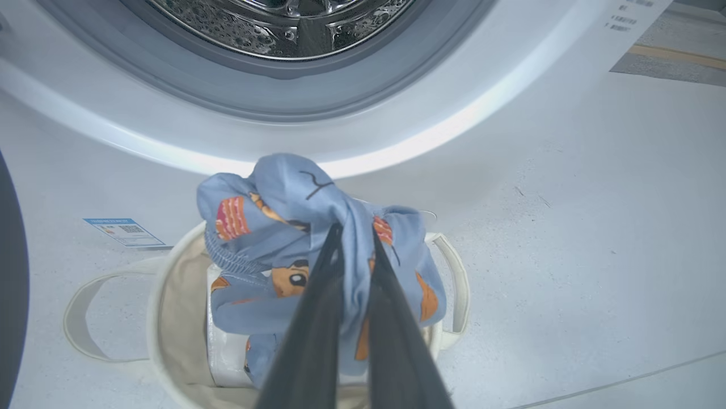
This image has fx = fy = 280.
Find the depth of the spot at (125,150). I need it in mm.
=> 269
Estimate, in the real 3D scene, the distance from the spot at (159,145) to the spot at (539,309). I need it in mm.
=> 697
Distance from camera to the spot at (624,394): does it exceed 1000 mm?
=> no
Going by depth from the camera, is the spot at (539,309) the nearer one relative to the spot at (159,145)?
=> no
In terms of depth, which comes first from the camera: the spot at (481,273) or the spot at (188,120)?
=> spot at (188,120)
